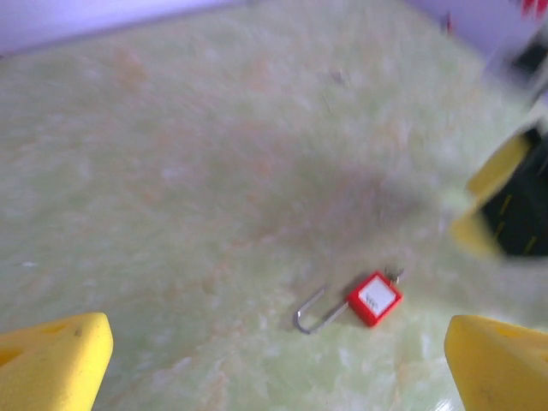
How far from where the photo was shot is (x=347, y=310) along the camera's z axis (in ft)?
1.148

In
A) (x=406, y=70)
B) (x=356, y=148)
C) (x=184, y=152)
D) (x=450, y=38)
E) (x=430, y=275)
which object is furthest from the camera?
(x=450, y=38)

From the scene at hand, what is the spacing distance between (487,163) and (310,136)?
0.234m

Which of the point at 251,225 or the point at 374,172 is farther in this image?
the point at 374,172

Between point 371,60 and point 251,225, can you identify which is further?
point 371,60

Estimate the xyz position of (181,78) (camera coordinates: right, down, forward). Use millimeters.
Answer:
(-141, -194, 512)

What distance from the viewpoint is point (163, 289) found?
33.9 cm

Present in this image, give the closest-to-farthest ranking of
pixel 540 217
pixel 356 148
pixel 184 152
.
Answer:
pixel 540 217 < pixel 184 152 < pixel 356 148

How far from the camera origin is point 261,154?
1.473 ft

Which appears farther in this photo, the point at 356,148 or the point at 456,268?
the point at 356,148

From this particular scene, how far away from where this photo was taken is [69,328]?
0.254ft

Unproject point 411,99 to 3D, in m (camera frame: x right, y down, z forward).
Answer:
(0.225, -0.173, 0.548)

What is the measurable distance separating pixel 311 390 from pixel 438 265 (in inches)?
8.06

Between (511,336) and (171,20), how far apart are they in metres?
0.671

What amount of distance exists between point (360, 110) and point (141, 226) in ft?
1.183

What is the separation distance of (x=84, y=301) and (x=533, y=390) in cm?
35.5

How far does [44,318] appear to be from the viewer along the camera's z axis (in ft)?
1.024

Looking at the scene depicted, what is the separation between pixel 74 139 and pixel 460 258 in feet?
1.639

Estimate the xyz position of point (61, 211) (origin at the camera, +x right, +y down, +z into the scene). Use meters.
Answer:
(-0.237, 0.007, 0.372)

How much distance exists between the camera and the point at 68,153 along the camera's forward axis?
0.414 m

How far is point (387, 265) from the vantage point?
15.06 inches

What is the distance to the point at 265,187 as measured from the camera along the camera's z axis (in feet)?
1.382

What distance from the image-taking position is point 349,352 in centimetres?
32.8
